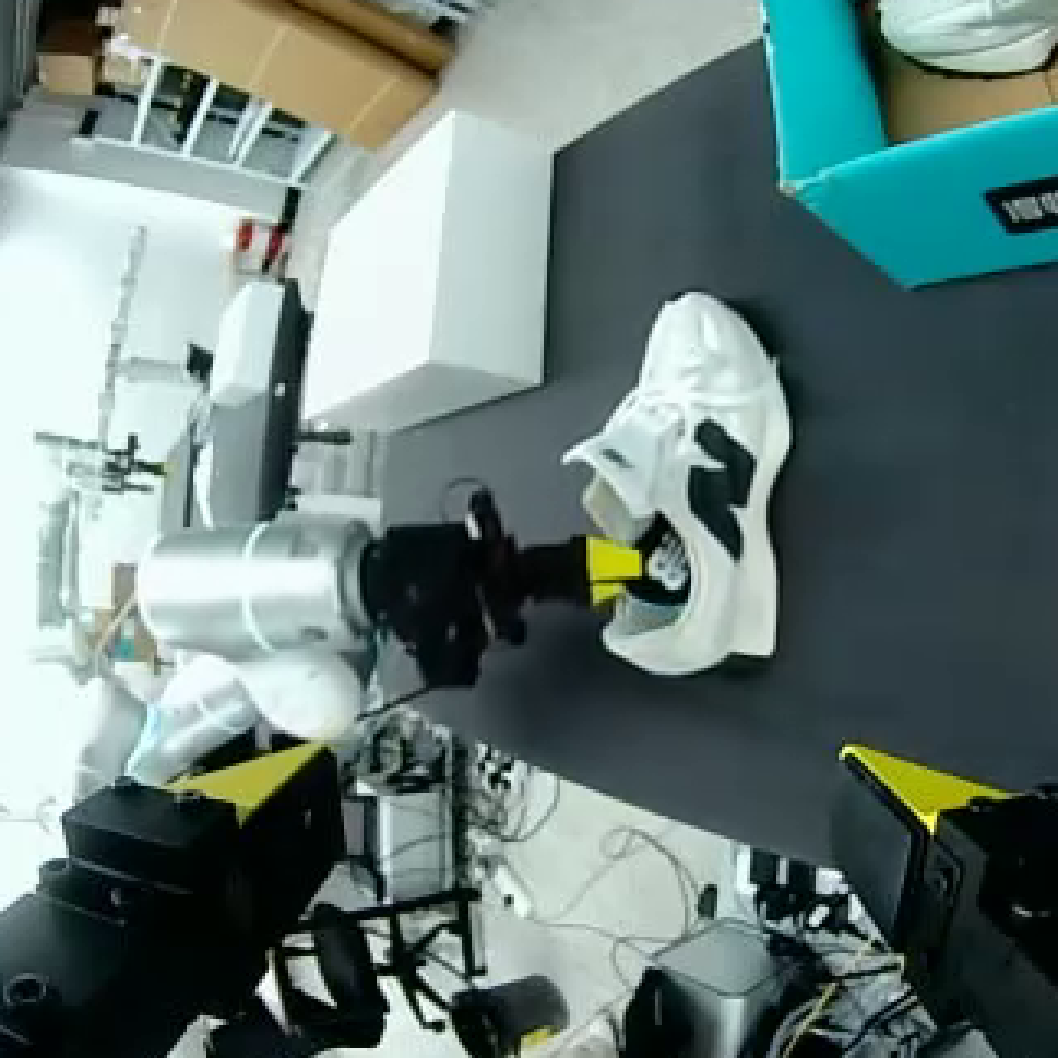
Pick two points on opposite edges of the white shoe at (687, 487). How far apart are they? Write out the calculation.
Real size: about 25.6 cm
Edges: (652, 324), (724, 657)
Apparent size = sqrt((724 - 652)^2 + (657 - 324)^2) = 341 px
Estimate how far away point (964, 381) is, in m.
0.395
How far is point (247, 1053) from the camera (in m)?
1.494
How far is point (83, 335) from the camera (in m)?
3.647
